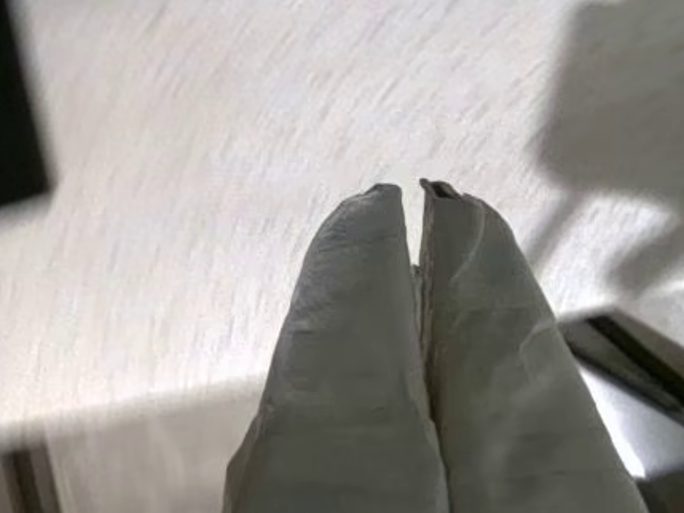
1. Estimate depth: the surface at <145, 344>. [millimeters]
The surface at <145, 344> sits about 423 mm away.
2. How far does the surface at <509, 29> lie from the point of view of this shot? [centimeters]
35.3 cm.
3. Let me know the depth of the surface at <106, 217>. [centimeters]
About 42.7 cm from the camera.
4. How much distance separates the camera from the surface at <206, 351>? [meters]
0.411 m.
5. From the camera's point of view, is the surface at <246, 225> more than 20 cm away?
yep
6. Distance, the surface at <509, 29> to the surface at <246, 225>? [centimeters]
That's roughly 12.3 cm.
